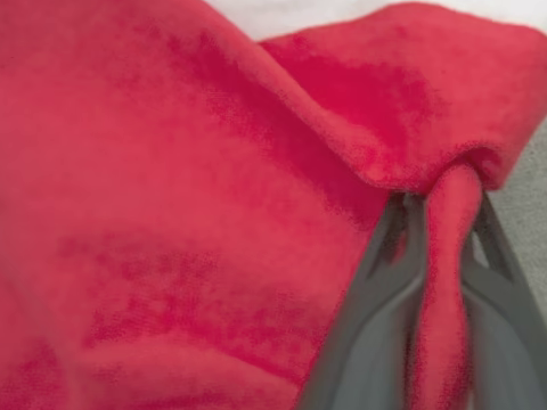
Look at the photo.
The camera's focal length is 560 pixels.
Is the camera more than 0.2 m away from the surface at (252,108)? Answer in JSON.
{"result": false}
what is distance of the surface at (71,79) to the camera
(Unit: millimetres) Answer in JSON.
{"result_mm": 124}
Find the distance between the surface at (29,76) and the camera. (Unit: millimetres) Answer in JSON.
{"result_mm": 128}
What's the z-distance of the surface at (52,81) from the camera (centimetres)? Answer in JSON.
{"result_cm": 12.6}
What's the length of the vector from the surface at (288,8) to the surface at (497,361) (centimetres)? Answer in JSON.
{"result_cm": 7.4}
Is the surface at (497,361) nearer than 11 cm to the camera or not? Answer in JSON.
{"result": true}
